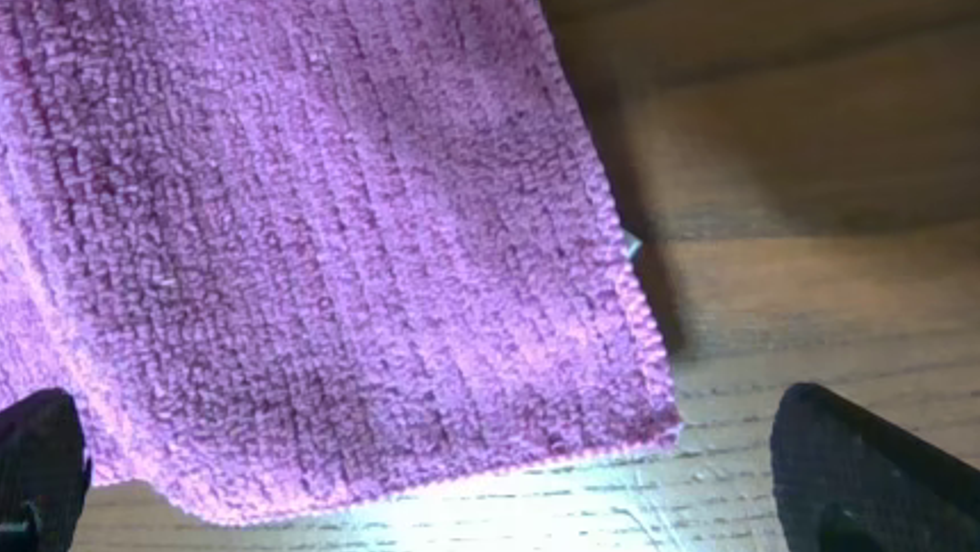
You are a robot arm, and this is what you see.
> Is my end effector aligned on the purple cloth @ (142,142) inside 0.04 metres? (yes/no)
No
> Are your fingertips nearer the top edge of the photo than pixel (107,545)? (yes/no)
Yes
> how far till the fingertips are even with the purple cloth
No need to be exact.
0.06 metres
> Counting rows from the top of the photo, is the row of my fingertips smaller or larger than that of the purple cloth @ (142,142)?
Larger
